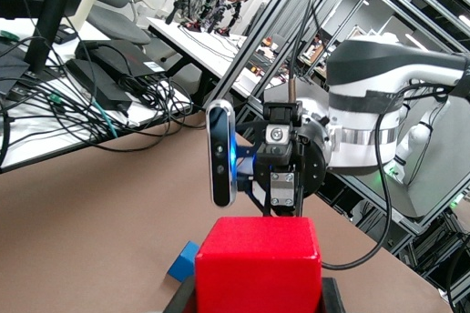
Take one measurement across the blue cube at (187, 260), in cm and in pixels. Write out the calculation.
Actual size ≈ 6.8 cm
Edge pixels: (175, 278), (198, 245)
Apparent size = √((198 − 175)² + (278 − 245)²) = 40 px
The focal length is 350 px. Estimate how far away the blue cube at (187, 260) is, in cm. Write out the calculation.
Distance = focal length × actual size ÷ apparent size = 350 × 6.8 ÷ 40 = 59.5 cm
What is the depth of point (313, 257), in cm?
14.2
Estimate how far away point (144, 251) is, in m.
0.630
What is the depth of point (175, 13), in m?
2.303
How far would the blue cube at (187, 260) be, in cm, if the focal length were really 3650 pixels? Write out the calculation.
Distance = focal length × actual size ÷ apparent size = 3650 × 6.8 ÷ 40 = 620.5 cm
